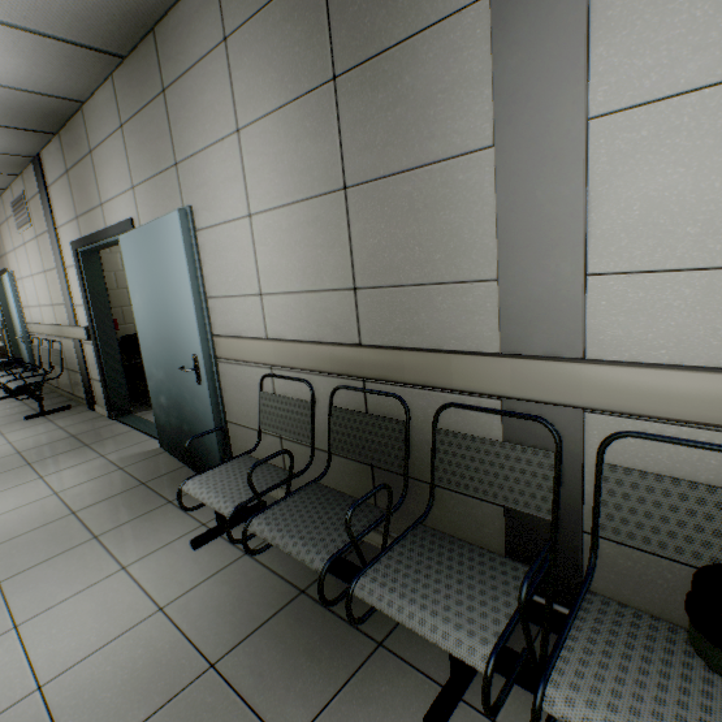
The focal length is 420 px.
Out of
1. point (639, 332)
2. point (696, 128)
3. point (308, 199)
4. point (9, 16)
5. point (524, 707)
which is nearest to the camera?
point (696, 128)

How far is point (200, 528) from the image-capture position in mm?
2737

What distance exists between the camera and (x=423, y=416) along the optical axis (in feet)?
6.60

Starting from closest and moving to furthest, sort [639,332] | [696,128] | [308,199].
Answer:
[696,128]
[639,332]
[308,199]

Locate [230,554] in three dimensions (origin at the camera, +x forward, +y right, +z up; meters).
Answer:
(2.46, -0.76, -1.13)

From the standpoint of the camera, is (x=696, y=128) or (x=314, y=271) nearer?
(x=696, y=128)

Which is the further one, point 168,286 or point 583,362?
point 168,286

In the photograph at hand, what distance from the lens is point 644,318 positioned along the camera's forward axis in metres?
1.34

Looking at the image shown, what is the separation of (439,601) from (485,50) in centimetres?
191

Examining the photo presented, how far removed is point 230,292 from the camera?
2.87 meters

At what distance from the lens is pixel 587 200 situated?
1.37 meters

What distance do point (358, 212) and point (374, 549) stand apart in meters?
1.83

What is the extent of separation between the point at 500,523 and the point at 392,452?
0.57m

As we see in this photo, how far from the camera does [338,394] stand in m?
2.37

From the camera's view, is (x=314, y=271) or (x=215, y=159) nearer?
(x=314, y=271)

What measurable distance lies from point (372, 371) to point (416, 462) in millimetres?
507

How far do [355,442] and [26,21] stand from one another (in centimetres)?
333

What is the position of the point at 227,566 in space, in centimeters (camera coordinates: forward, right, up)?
(236, -75, -115)

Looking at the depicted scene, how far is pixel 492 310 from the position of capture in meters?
1.66

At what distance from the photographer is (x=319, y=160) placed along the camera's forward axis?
81.8 inches

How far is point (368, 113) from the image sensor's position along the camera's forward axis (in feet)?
6.00

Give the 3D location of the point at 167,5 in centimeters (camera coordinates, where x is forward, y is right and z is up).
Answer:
(254, -122, 223)

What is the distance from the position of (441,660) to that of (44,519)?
9.62 feet
